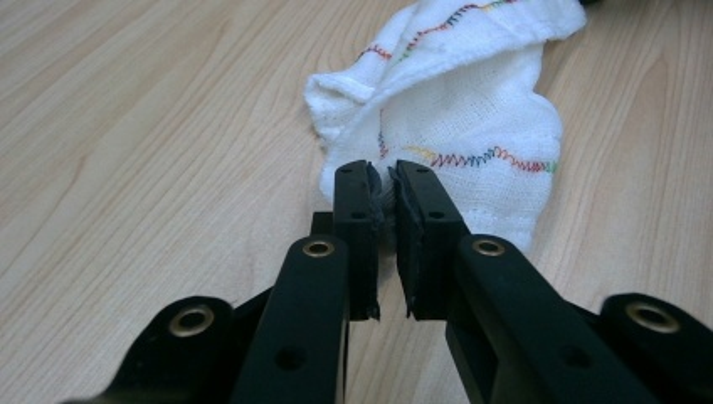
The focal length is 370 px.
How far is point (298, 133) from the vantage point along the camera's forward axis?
0.18m

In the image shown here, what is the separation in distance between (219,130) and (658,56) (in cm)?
23.8

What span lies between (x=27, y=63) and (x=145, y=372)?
9.80 inches

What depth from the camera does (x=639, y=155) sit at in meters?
0.17

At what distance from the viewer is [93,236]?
15.5 cm

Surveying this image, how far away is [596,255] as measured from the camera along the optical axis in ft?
0.47

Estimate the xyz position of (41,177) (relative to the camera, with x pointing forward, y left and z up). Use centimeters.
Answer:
(17.1, 14.9, 1.2)

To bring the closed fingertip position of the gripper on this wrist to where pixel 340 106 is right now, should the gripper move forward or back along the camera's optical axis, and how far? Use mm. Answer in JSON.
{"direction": "forward", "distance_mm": 61}

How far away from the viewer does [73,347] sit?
13.4 centimetres

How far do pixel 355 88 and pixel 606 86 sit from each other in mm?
132

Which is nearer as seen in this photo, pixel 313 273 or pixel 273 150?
pixel 313 273

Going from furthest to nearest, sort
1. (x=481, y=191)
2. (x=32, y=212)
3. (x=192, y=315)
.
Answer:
(x=32, y=212)
(x=481, y=191)
(x=192, y=315)

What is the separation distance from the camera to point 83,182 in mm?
169

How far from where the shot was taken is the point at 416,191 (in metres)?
0.10

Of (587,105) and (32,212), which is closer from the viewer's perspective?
(32,212)

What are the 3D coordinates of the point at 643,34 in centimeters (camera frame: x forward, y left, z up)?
(20.7, -16.4, 9.6)

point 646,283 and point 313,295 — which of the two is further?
point 646,283

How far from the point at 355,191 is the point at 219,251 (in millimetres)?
80

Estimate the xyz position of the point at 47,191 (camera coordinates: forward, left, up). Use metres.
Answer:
(0.167, 0.143, 0.005)

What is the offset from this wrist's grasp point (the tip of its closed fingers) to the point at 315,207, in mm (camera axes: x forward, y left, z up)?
(47, 28, 0)

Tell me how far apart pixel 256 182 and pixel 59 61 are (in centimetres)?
15.3

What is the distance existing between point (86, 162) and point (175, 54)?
79 mm

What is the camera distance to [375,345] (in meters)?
0.13

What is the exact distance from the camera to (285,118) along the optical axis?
0.18 metres

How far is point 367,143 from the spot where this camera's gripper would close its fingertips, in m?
0.04

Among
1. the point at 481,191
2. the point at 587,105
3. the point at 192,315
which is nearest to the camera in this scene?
the point at 192,315

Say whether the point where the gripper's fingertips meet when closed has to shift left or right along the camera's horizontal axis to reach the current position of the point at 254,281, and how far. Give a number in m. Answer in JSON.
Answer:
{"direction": "left", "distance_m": 0.050}
